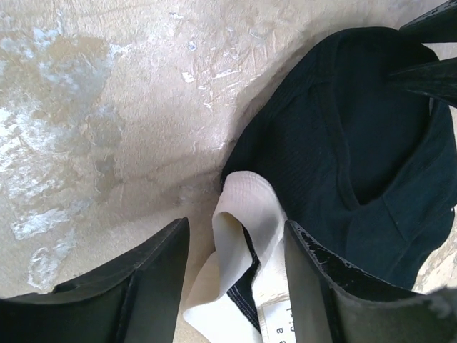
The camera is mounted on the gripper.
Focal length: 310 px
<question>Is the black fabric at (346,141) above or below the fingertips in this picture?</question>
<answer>Above</answer>
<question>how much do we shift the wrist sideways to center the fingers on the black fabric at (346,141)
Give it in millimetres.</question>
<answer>Right: 61 millimetres</answer>
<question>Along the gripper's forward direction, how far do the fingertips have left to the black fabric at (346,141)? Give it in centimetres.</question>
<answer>4.9 centimetres</answer>
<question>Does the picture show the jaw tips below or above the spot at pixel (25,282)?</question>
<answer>Above</answer>
